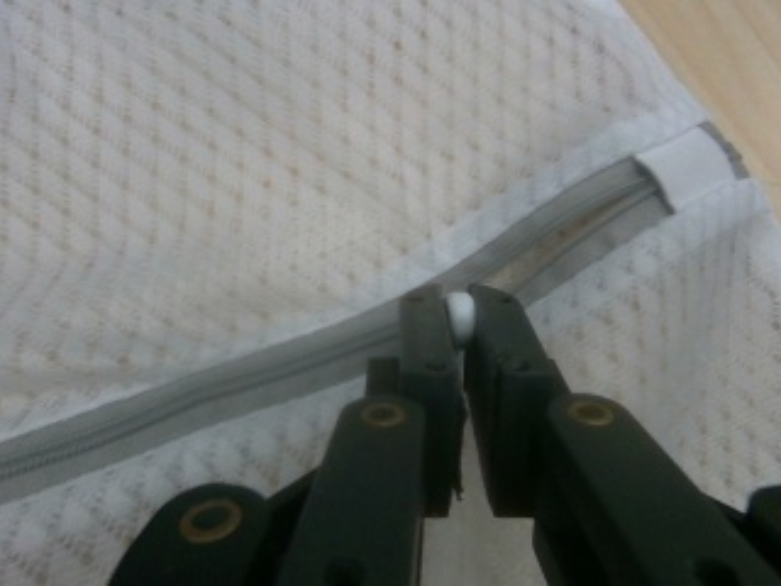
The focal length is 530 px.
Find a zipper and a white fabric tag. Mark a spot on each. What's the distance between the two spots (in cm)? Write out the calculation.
Zipper: at (79, 445), depth: about 11.3 cm
White fabric tag: at (687, 164), depth: about 13.1 cm
Offset in the image plane: about 15.4 cm
Depth offset = 13.1 - 11.3 = 1.8 cm
Total distance = sqrt(offset in the image plane^2 + depth offset^2) = sqrt(15.4^2 + 1.8^2) = 15.5 cm
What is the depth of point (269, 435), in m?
0.12
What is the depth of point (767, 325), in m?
0.12
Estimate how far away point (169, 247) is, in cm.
12.6
